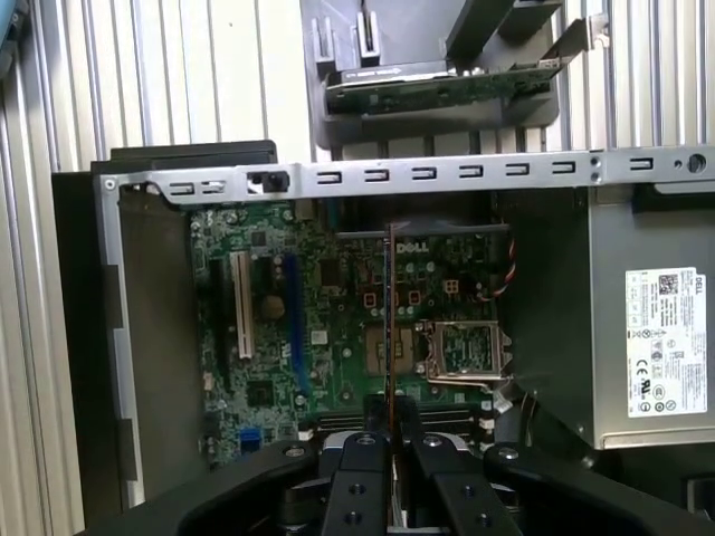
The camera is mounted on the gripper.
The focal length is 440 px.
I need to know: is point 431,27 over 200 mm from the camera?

Yes.

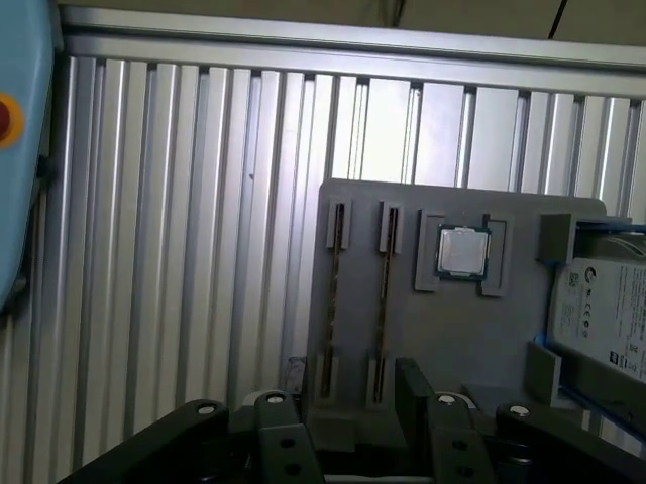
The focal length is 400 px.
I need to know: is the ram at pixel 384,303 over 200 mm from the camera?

Yes.

